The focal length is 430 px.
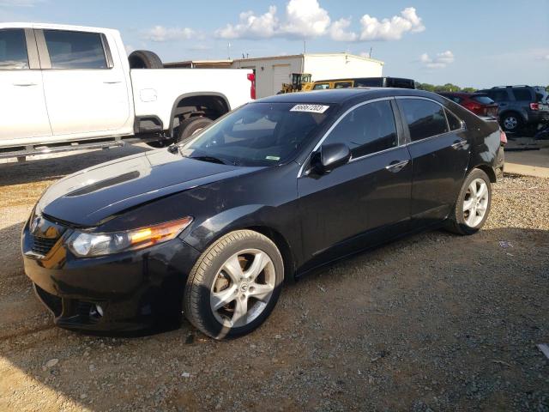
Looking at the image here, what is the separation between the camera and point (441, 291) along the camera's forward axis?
350 cm

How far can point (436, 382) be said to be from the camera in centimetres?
245

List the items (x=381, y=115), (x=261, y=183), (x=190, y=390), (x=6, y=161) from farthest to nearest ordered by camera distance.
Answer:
(x=6, y=161)
(x=381, y=115)
(x=261, y=183)
(x=190, y=390)

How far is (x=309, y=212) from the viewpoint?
3.11 metres

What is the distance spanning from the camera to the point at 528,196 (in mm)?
6242

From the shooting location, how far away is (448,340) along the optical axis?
112 inches

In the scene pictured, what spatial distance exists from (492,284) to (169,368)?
8.71 feet

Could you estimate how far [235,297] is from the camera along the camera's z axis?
9.20 feet

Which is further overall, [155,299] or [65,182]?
[65,182]

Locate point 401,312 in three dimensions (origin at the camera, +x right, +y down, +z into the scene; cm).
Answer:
(93, 78, 319)

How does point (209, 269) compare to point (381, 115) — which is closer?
point (209, 269)

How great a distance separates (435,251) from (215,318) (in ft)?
8.19

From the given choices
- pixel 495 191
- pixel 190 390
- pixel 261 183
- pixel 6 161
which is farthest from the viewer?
pixel 6 161

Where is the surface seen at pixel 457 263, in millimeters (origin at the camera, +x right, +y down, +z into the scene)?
(1688, 526, 4004)

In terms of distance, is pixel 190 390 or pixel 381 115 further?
pixel 381 115

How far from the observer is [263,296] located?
2953 millimetres

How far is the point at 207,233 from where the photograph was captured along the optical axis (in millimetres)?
2609

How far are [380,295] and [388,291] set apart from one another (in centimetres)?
10

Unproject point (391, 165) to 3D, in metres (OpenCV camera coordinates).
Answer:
(0.97, -0.34, 3.61)

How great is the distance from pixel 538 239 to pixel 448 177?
51.8 inches

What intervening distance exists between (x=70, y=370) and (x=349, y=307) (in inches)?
75.1

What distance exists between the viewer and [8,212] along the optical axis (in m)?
5.57

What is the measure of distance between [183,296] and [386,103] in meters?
2.39
